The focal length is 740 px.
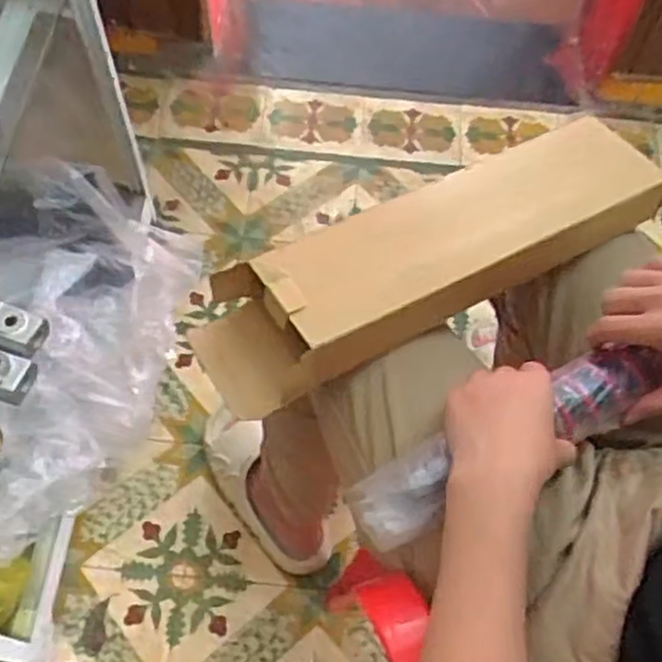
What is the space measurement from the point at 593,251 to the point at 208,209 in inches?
32.10

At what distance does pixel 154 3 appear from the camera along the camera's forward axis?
1314 mm

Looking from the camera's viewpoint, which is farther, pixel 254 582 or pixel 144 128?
pixel 144 128

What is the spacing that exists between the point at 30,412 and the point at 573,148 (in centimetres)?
68.6

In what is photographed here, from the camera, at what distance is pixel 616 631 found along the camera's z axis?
460 millimetres

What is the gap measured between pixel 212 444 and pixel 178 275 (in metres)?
0.264

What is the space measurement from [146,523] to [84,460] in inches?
7.44

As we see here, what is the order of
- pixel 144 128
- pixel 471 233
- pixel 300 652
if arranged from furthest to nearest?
pixel 144 128
pixel 300 652
pixel 471 233

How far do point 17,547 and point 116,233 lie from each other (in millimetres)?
437

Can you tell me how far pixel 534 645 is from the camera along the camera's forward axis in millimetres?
478

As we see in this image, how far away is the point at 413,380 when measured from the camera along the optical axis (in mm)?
635

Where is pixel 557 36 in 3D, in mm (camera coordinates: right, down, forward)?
(496, -644, 1621)

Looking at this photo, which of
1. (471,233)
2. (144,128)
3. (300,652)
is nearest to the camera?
(471,233)

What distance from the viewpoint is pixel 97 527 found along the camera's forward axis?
42.60 inches

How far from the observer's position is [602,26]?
1.345m

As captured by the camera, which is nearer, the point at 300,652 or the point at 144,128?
the point at 300,652

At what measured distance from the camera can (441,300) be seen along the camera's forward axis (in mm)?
598

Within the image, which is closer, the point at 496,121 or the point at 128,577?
the point at 128,577

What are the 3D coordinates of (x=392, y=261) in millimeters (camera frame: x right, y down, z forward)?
(50, -56, 597)

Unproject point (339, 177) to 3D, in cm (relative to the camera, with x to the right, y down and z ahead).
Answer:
(1.7, -29.3, 141.6)

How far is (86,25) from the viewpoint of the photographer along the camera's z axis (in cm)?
96.6

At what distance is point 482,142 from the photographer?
143.7 centimetres
